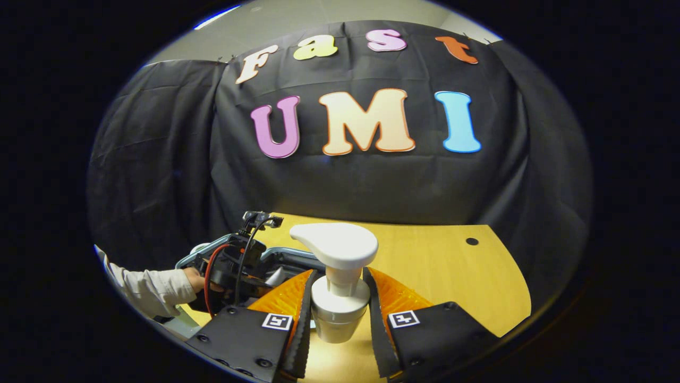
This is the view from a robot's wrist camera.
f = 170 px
### The table at (425, 266) — depth?
0.443 m

### how much further is the spot at pixel (224, 164) than the spot at pixel (419, 229) from the cam
0.174 m

### Give the depth of the spot at pixel (263, 122) relative to the camera.
0.685 m

### The spot at pixel (349, 272) is how far from the camera?
0.085 m

### Depth to the white pump bottle at (340, 311), please.
0.088 m

### Estimate the distance from the camera to the spot at pixel (443, 150).
0.556 m

